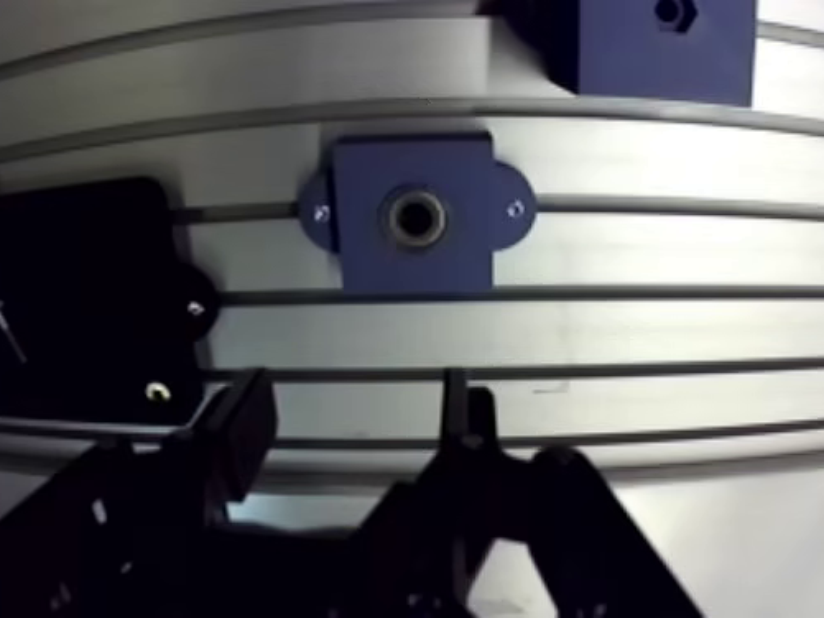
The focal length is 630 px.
estimated width of the blue flanged block seen at x=415, y=204:
8cm
the blue flanged block seen at x=415, y=204 length:
12cm
measured depth of the blue flanged block seen at x=415, y=204:
29cm
